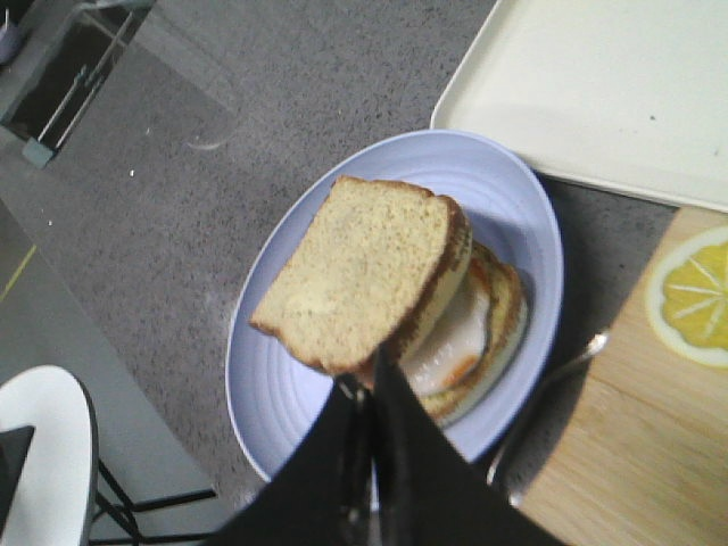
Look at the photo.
From this vantage point, how far off is the spot at pixel [304, 382]? Round it. ~0.35 m
Quick check: how far is the spot at pixel [151, 306] from the spot at pixel [299, 77]? Round it. ~0.24 m
Of the two, the spot at pixel [688, 100] and the spot at pixel [151, 306], which one is farther back? the spot at pixel [151, 306]
At what distance from the camera does the spot at pixel [653, 159] appear? Round it. ~0.27 m
Guess how far the spot at pixel [207, 290] is from the lens. Round it. ~0.45 m
Which of the two, the spot at pixel [722, 221] or the spot at pixel [299, 77], is further from the camera? the spot at pixel [299, 77]
Q: distance between the spot at pixel [304, 382] and the spot at pixel [653, 159]? Round it. ~0.23 m
